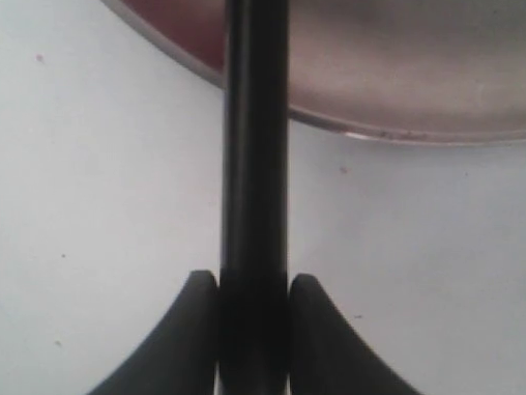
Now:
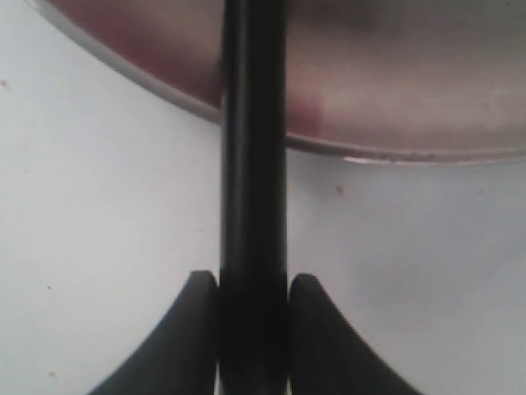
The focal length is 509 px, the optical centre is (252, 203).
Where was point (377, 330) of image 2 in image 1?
[370, 302]
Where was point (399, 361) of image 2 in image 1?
[389, 332]
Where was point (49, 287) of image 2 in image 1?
[60, 256]
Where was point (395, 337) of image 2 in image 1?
[386, 309]
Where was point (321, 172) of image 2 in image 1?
[323, 151]
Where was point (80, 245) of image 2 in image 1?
[93, 215]
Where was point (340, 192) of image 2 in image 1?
[339, 171]
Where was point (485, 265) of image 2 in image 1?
[469, 242]
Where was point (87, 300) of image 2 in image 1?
[96, 269]
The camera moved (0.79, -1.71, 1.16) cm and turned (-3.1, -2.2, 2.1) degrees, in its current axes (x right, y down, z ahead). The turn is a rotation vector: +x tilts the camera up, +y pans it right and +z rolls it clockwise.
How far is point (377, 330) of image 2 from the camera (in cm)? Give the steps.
In image 1: (370, 302)
Lens distortion: small
Corrected for the turn = (370, 302) rotated by (3.1, 2.2, -2.1) degrees = (393, 270)
Parallax in y = 270 - 330 = -60 px
Pixels from centre = 270 - 203 = 67 px
Depth = (focal length × move down - pixels from centre × move ahead) / parallax = (509 × (-1.71) - 67 × 1.16) / (-60) = (-870.39 - 77.72) / (-60) = -948.11 / (-60) = 15.8 cm
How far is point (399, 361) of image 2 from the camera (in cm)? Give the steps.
In image 1: (389, 332)
Lens distortion: small
Corrected for the turn = (389, 332) rotated by (3.1, 2.2, -2.1) degrees = (413, 299)
Parallax in y = 299 - 361 = -62 px
Pixels from centre = 299 - 203 = 96 px
Depth = (focal length × move down - pixels from centre × move ahead) / parallax = (509 × (-1.71) - 96 × 1.16) / (-62) = (-870.39 - 111.36) / (-62) = -981.75 / (-62) = 15.8 cm
